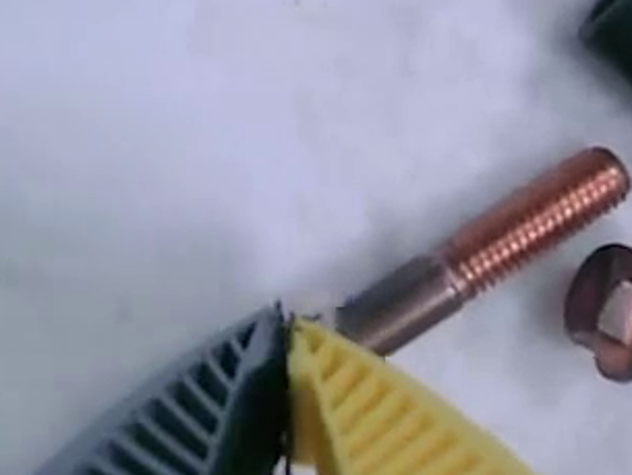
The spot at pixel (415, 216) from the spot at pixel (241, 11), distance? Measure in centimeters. 3.6 centimetres
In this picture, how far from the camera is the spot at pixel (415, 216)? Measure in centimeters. 12.8 centimetres
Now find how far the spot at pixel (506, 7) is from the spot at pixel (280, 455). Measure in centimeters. 6.6 centimetres
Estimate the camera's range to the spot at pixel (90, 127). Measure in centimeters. 12.5 centimetres
